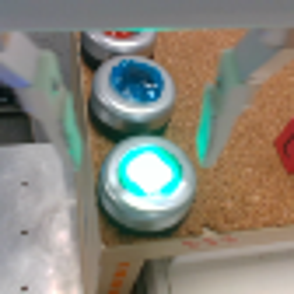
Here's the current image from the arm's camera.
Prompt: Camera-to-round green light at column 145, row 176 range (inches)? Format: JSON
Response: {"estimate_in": 9.7}

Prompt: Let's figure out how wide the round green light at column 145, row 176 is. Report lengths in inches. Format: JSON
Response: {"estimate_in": 2.5}

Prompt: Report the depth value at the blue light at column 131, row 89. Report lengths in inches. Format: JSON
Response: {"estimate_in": 11.3}

